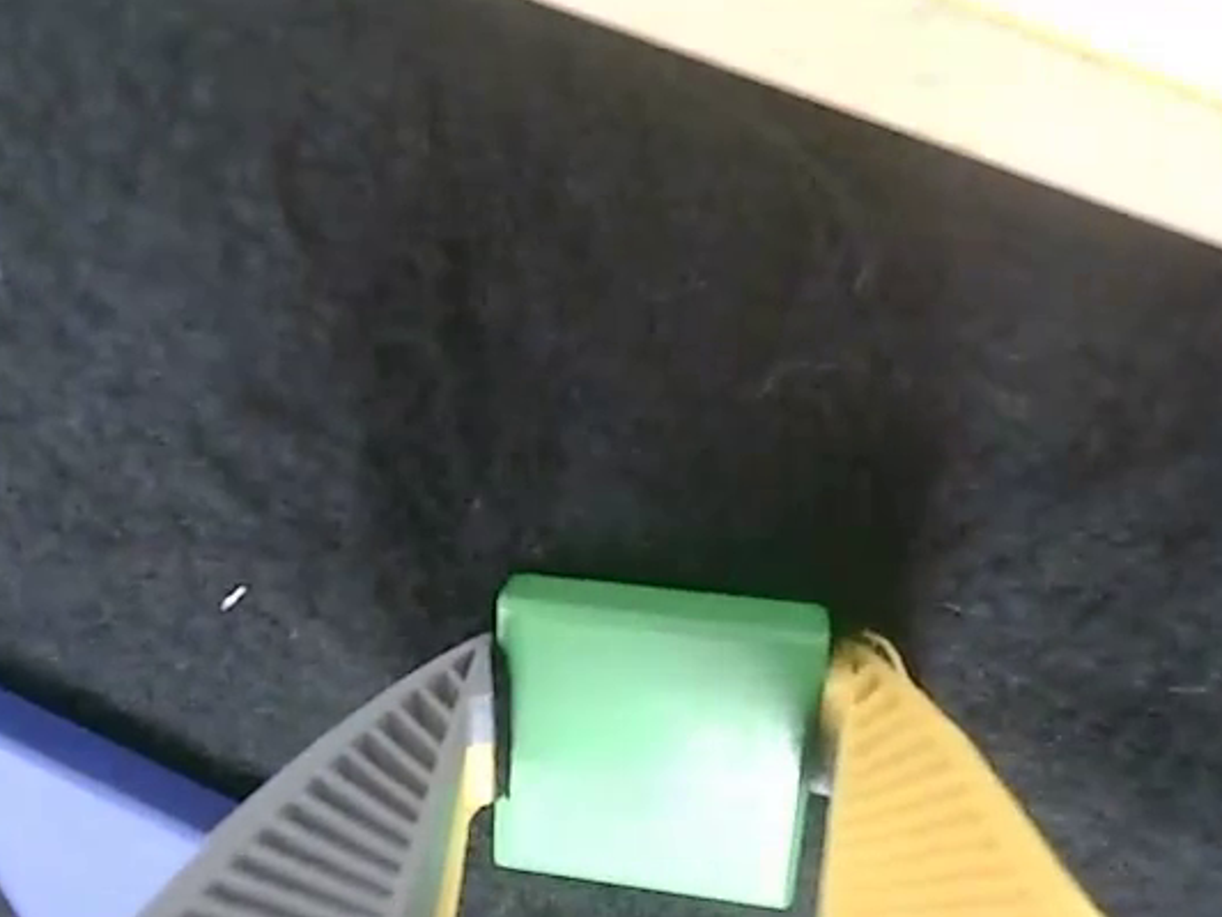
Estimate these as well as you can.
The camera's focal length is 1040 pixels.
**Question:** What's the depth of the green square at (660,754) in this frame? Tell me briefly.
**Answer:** The depth of the green square at (660,754) is 5 inches.

